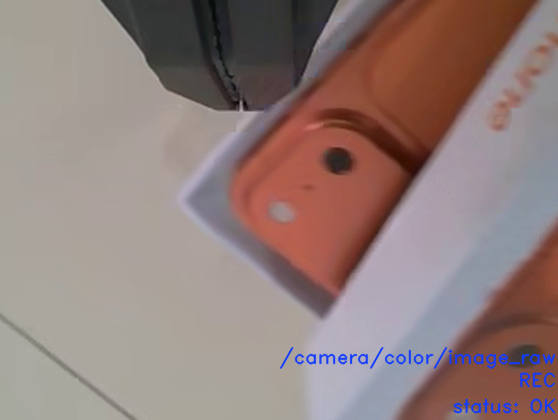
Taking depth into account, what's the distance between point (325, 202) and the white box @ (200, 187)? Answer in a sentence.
A straight line from point (325, 202) to the white box @ (200, 187) would be 1.6 inches long.
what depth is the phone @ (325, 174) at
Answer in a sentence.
From the lens, the phone @ (325, 174) is about 6.4 inches away.
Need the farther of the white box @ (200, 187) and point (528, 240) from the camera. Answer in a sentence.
Of the white box @ (200, 187) and point (528, 240), the camera is farther from the white box @ (200, 187).
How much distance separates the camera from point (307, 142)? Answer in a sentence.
Point (307, 142) lies at roughly 6.3 inches from the camera.
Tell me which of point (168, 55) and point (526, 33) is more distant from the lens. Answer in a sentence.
Out of point (168, 55) and point (526, 33), the one further from the camera is point (526, 33).
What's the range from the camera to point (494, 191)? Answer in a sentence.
The camera's distance to point (494, 191) comes out to 4.7 inches.
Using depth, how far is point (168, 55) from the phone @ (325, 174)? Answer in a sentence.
The direct distance between point (168, 55) and the phone @ (325, 174) works out to 3.6 inches.
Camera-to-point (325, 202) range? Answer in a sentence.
Measured from the camera, point (325, 202) is 6.6 inches away.
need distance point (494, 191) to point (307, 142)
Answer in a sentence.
The real-world distance between point (494, 191) and point (307, 142) is approximately 2.1 inches.
